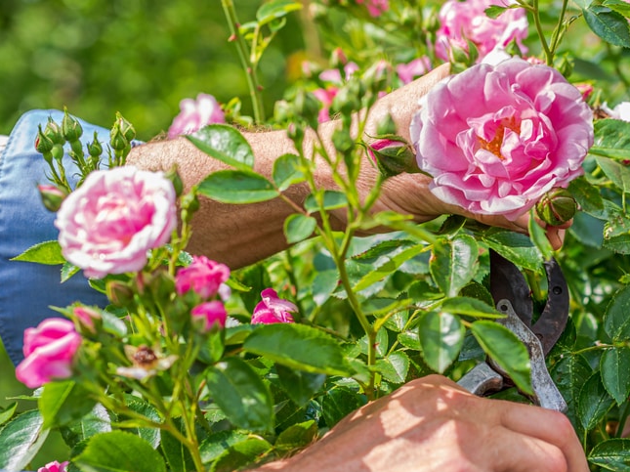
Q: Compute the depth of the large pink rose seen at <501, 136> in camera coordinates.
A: Somewhere near 74.9 cm.
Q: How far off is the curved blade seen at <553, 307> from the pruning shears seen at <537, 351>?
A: About 3.3 cm apart.
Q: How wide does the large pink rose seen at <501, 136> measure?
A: Probably around 9.3 cm.
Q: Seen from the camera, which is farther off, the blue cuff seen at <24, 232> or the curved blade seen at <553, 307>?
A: It would be the blue cuff.
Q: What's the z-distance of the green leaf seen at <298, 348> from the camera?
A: Roughly 69.7 cm from the viewpoint.
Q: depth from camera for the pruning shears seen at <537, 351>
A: It's 79.2 cm away.
